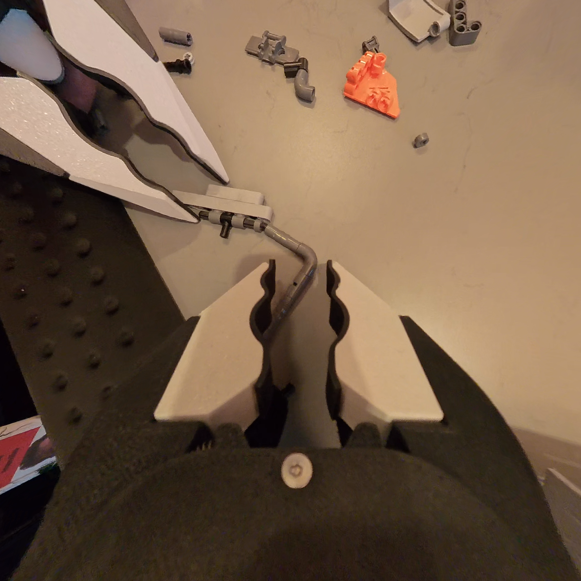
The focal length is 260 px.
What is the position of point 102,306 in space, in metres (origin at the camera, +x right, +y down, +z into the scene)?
(-0.112, 0.010, 0.163)

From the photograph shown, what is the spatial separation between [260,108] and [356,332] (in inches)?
6.86

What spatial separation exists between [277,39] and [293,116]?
2.17 inches

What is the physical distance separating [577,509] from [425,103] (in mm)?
204

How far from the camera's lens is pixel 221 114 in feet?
0.615

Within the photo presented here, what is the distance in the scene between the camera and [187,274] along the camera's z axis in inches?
7.00

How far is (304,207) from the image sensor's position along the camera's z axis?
0.169m

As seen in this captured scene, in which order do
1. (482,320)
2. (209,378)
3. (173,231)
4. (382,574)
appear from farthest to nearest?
(173,231)
(482,320)
(209,378)
(382,574)

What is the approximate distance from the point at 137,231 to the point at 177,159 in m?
0.058

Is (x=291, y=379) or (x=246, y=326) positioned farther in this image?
(x=291, y=379)

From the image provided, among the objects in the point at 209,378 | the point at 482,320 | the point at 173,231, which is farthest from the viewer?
the point at 173,231

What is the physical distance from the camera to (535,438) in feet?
0.430

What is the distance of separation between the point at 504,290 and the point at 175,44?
0.283 metres

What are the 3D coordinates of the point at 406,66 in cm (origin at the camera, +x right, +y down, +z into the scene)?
(7.5, -14.5, 16.7)

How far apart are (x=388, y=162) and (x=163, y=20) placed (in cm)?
20.8

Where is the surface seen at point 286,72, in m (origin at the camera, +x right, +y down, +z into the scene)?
(-0.003, -0.146, 0.176)

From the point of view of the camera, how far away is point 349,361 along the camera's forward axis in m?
0.076

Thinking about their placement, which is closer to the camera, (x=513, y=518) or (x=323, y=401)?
(x=513, y=518)

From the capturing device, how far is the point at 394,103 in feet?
0.532

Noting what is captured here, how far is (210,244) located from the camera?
0.177 metres

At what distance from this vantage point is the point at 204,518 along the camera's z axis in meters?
0.044

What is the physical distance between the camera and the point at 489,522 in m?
0.042

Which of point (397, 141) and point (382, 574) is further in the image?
point (397, 141)
